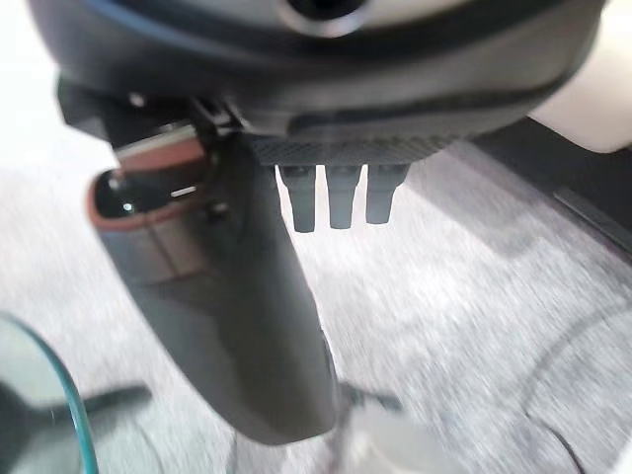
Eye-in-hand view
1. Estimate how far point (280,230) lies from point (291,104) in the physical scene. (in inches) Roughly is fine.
~1 in.
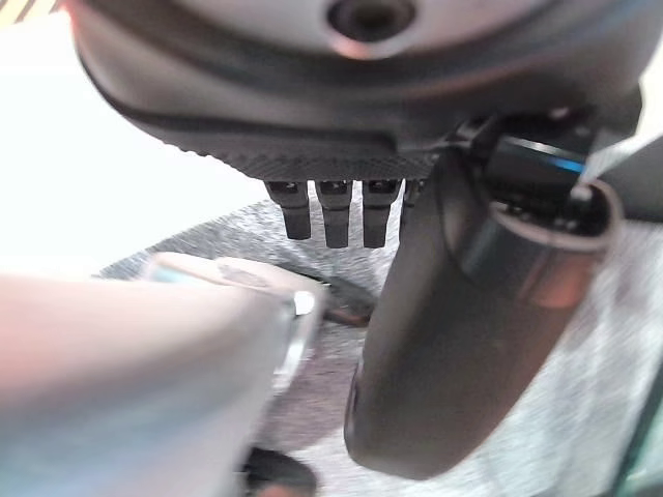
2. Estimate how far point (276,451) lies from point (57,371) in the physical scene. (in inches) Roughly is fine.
~20 in.
